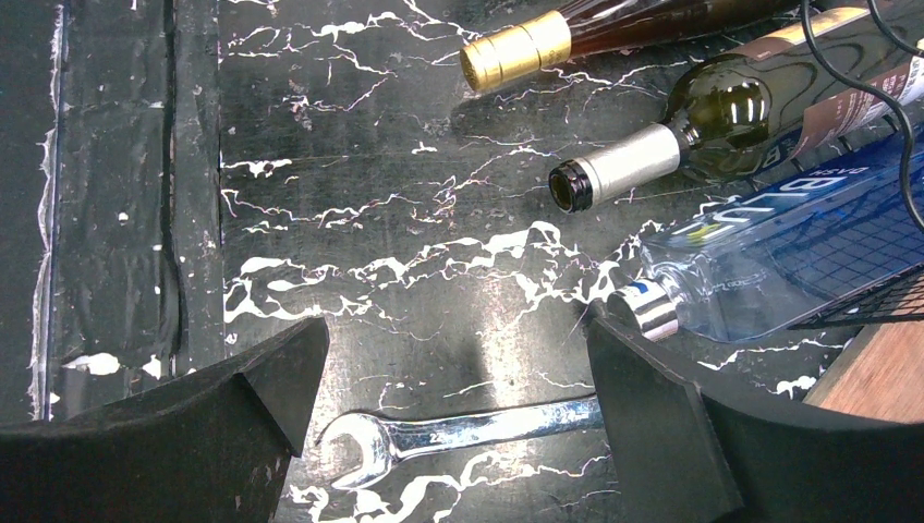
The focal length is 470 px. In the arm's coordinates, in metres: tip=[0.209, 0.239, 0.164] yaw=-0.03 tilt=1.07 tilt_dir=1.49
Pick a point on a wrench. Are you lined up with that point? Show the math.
Wrench: at (458, 437)
Spot straight below the gripper: (436, 343)
Error right in the picture ≈ 0.014 m
Error up in the picture ≈ -0.057 m
Picture right, in the arm's axes = (cos(yaw), sin(yaw)) = (cos(-0.03), sin(-0.03)) = (1.000, -0.030)
Picture up, in the arm's axes = (-sin(yaw), cos(yaw)) = (0.030, 1.000)
Move = error right × picture right + error up × picture up = 0.014 × (1.000, -0.030) + (-0.057) × (0.030, 1.000) = (0.012, -0.057) m
Goal = tip + move = (0.209, 0.239) + (0.012, -0.057) = (0.221, 0.182) m
Distance to move = √(0.012² + (-0.057)²) = 0.058 m
Lined up (within 0.02 m)? 0.058 ≥ 0.02, so no
